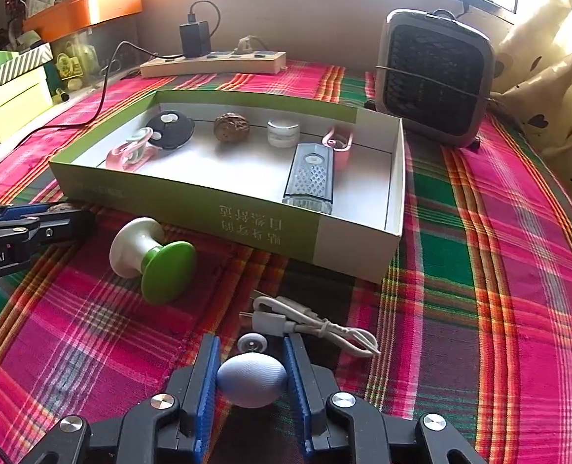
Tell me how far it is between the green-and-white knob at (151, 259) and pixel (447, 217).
Between the green-and-white knob at (151, 259) and pixel (447, 217), the distance is 19.0cm.
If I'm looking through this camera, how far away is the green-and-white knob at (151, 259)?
Looking through the camera, the green-and-white knob at (151, 259) is about 11.8cm away.
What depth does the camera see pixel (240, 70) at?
Along the camera's viewing axis, pixel (240, 70) is 43.1cm out.
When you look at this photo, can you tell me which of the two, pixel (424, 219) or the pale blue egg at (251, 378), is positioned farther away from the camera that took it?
Comparing the pale blue egg at (251, 378) and pixel (424, 219), the more distant object is pixel (424, 219).
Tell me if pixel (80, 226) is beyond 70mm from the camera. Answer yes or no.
Yes
